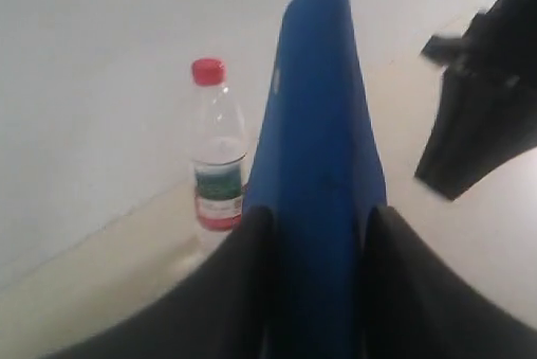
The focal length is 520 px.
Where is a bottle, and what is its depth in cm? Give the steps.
Pixel: (218, 147)
Edges: (190, 154), (245, 154)
Span in the image = 245 - 190 = 55 px
Real span ≈ 5.5 cm
Distance = focal length × real span / span in the image = 520 × 5.5 / 55 = 52.0 cm
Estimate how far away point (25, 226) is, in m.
0.53
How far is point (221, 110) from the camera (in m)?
0.52
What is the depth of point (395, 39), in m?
1.09
